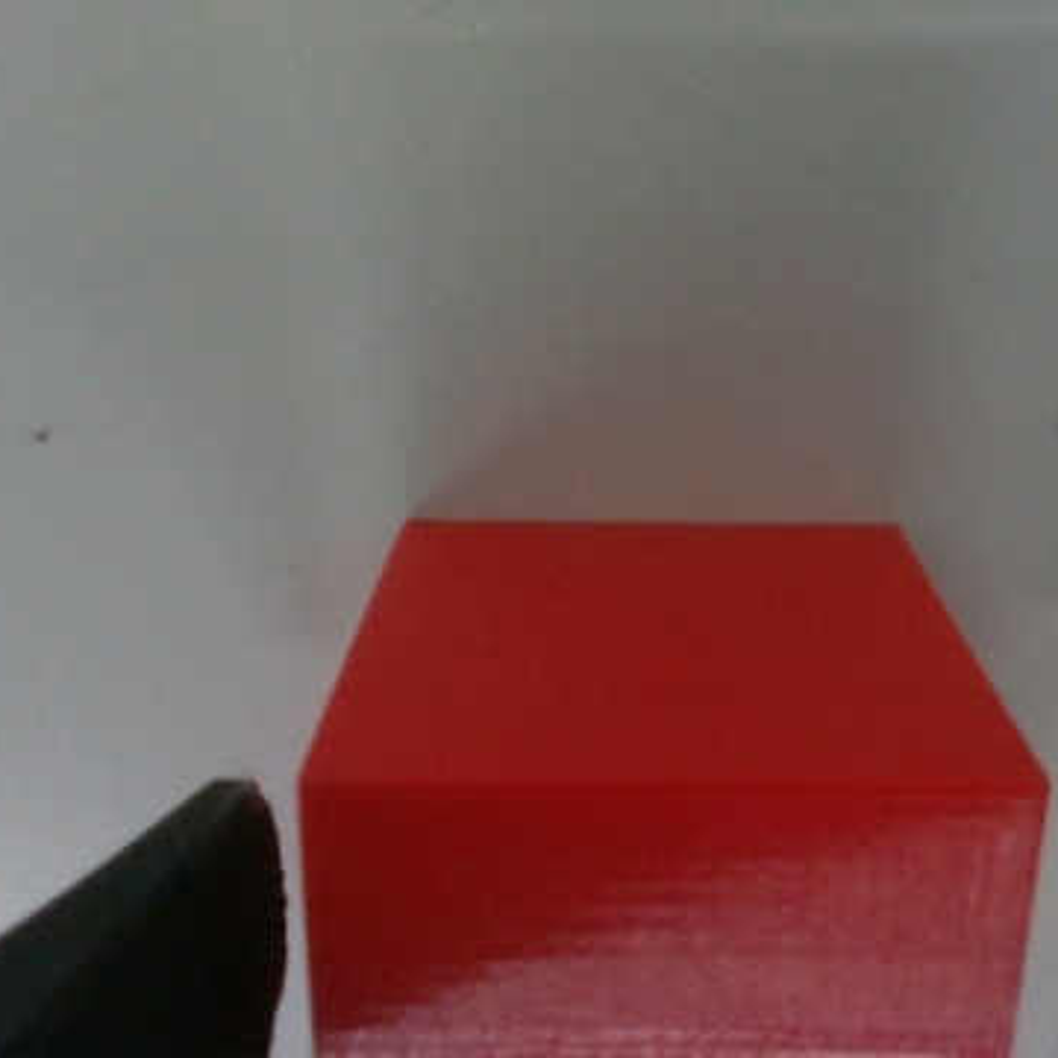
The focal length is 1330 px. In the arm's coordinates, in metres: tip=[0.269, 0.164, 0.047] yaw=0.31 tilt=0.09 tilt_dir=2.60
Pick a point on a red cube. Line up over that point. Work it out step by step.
Red cube: pixel (674, 771)
Going straight down, the gripper lands at: (690, 881)
Error right in the image ≈ -0.001 m
Error up in the image ≈ 0.018 m
Image right, in the arm's axes = (cos(yaw), sin(yaw)) = (cos(0.31), sin(0.31)) = (0.952, 0.305)
Image up, in the arm's axes = (-sin(yaw), cos(yaw)) = (-0.305, 0.952)
Move = error right × image right + error up × image up = -0.001 × (0.952, 0.305) + 0.018 × (-0.305, 0.952) = (-0.006, 0.017) m
Goal = tip + move = (0.269, 0.164) + (-0.006, 0.017) = (0.263, 0.181) m
Distance to move = √((-0.006)² + 0.017²) = 0.018 m
Lined up before the move (within 0.02 m)? 0.018 < 0.02, so yes
